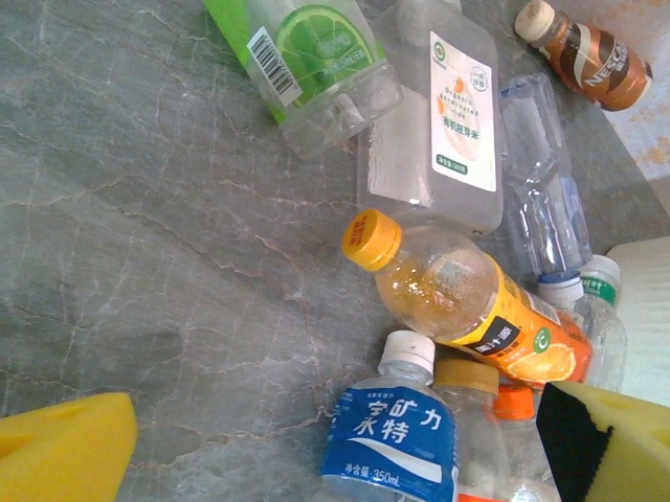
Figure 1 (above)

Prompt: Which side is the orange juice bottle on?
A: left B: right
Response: B: right

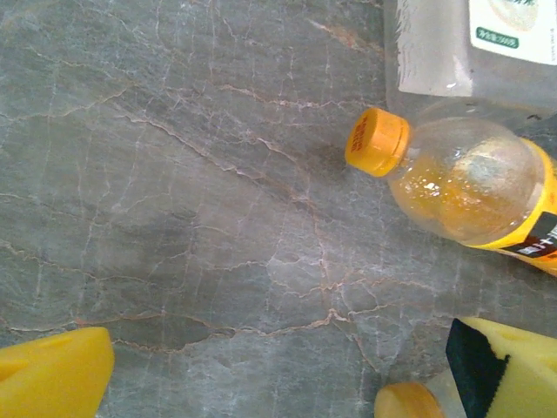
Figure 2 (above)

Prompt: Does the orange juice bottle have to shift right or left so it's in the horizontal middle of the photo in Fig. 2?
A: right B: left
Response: B: left

